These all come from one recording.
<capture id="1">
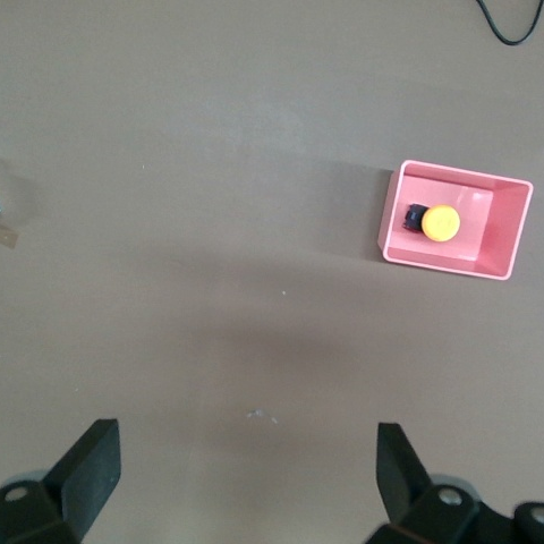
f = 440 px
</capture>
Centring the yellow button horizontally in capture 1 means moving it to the left.
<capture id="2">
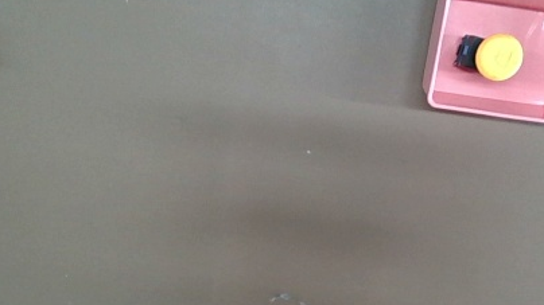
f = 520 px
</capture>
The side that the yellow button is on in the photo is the right.
